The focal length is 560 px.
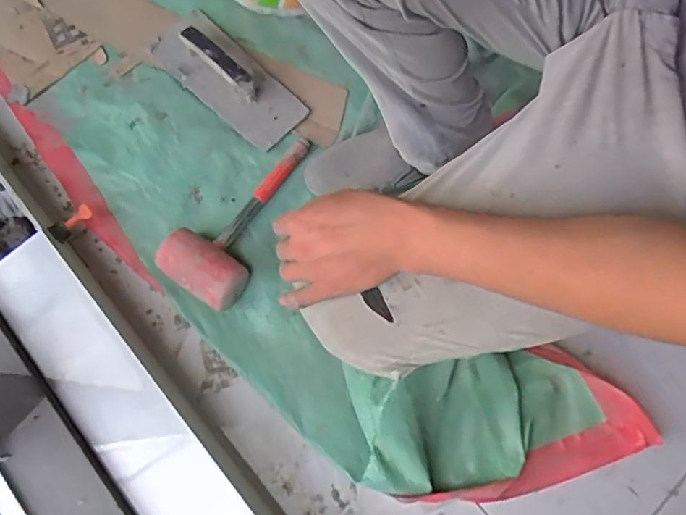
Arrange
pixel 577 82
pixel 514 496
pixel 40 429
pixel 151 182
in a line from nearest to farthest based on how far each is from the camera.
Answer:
pixel 577 82
pixel 40 429
pixel 514 496
pixel 151 182

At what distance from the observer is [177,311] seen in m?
0.818

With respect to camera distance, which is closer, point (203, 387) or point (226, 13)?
point (203, 387)

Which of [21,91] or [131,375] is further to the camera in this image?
[21,91]

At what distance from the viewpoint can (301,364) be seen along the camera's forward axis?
0.795 m

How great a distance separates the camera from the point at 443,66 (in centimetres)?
58.2

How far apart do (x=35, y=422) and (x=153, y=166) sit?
398 millimetres

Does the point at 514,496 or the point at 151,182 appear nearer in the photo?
the point at 514,496

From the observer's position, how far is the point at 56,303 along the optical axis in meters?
0.734

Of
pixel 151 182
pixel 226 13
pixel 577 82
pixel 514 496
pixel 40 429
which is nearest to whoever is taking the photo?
pixel 577 82

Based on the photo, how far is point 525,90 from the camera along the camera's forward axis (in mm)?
903

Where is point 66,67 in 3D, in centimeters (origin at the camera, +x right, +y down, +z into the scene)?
(-48.1, -32.9, 91.4)

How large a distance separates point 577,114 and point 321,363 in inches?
18.55

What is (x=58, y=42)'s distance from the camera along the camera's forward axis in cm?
93.1

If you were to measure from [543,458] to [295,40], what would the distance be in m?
0.742

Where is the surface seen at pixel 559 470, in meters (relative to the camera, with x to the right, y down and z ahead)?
(0.270, 0.264, 0.769)

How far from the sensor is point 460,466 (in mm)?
752

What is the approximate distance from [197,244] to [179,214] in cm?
9.5

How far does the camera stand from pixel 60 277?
2.435 feet

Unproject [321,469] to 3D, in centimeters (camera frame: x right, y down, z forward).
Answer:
(-3.1, 27.2, 77.0)

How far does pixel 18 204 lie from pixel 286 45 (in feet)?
1.663

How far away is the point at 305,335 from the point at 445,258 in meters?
0.373

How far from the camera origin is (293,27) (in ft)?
3.157
